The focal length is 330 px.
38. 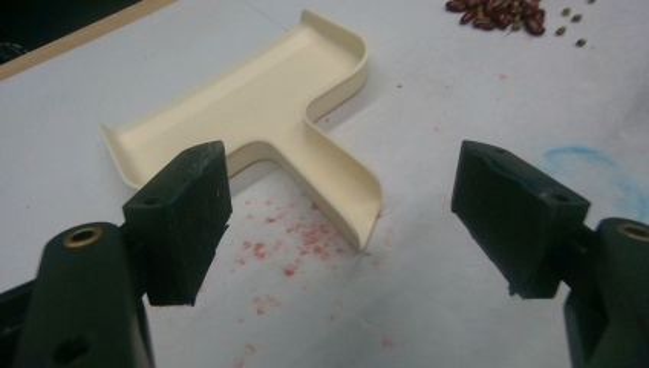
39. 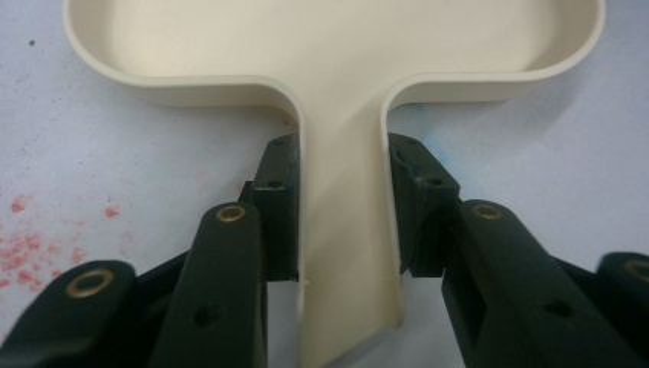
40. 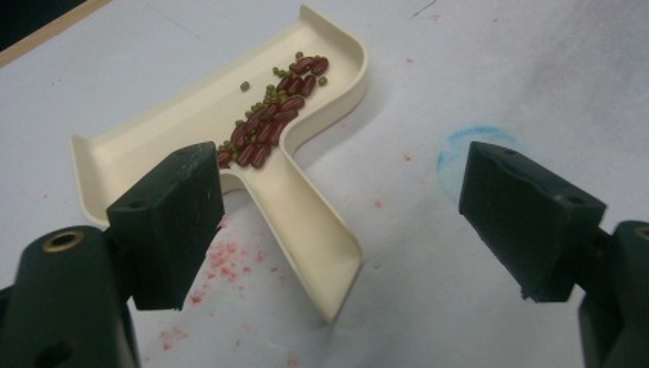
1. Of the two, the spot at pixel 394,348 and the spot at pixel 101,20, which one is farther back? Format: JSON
{"result": "spot at pixel 101,20"}
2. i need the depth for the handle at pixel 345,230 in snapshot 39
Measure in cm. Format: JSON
{"result_cm": 10.2}
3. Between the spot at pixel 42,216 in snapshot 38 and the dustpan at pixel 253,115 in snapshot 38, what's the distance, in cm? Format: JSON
{"result_cm": 14.4}
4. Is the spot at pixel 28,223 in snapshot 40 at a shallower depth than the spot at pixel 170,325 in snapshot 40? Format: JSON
{"result": false}
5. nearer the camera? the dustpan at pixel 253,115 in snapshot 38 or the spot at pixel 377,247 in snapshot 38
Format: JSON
{"result": "spot at pixel 377,247 in snapshot 38"}
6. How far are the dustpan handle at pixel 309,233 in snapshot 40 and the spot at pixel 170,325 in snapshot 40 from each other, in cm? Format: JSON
{"result_cm": 7.4}
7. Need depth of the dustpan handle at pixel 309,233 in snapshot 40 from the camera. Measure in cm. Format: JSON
{"result_cm": 15.6}
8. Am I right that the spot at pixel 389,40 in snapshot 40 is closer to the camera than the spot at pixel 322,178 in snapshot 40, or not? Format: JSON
{"result": false}
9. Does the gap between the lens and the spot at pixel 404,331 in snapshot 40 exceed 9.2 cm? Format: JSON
{"result": true}
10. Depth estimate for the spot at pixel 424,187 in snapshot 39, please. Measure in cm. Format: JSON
{"result_cm": 7.6}
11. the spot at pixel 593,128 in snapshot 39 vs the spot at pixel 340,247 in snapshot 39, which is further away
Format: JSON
{"result": "spot at pixel 593,128 in snapshot 39"}
